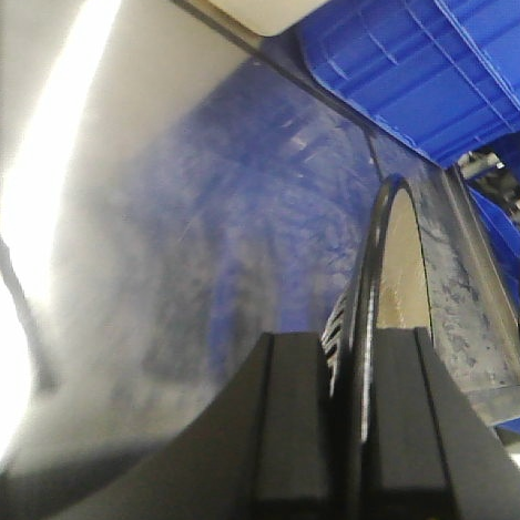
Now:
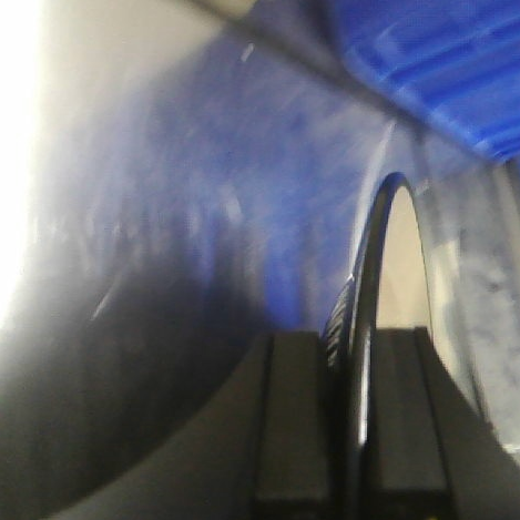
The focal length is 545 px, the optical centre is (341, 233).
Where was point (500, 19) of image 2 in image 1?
[399, 44]
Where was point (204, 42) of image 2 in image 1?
[236, 57]
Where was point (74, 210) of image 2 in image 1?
[190, 104]
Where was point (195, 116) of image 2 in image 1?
[235, 86]
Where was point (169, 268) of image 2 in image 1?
[228, 138]
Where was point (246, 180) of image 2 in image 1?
[262, 118]
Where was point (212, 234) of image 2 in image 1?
[246, 133]
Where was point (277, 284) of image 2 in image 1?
[281, 166]
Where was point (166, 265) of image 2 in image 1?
[227, 137]
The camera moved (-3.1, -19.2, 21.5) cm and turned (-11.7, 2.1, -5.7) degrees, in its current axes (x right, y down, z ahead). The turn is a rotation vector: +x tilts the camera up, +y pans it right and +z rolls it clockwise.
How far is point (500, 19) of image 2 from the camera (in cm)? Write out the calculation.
Match in image 1: (399, 44)
Lens distortion: small
With the camera's turn undone = (399, 44) rotated by (11.7, -2.1, 5.7) degrees = (410, -84)
Disparity in y = -84 − 19 = -103 px
Pixels from centre = -84 − 233 = -317 px
Depth = (focal length × move down − pixels from centre × move ahead) ÷ disparity = (545 × (-19.2) − (-317) × 21.5) ÷ (-103) = (-10464 − (-6815.5)) ÷ (-103) = -3648.5 ÷ (-103) = 35.4 cm
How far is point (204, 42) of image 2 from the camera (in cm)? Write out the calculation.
Match in image 1: (236, 57)
Lens distortion: small
With the camera's turn undone = (236, 57) rotated by (11.7, -2.1, 5.7) degrees = (230, -91)
Disparity in y = -91 − 42 = -133 px
Pixels from centre = -91 − 233 = -324 px
Depth = (focal length × move down − pixels from centre × move ahead) ÷ disparity = (545 × (-19.2) − (-324) × 21.5) ÷ (-133) = (-10464 − (-6966)) ÷ (-133) = -3498 ÷ (-133) = 26.3 cm
